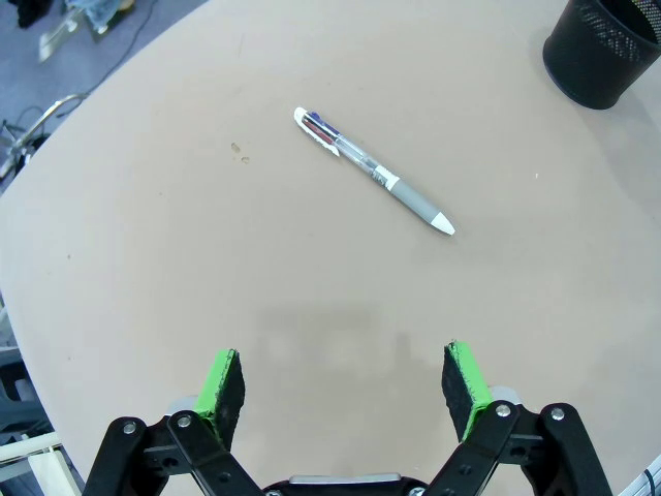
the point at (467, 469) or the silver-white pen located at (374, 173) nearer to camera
point at (467, 469)

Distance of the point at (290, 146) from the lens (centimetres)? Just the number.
26.3

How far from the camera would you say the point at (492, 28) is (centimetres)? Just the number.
25.2

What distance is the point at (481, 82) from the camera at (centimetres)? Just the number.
24.8

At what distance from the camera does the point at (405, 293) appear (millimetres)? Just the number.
241

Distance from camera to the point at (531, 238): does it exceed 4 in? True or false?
True

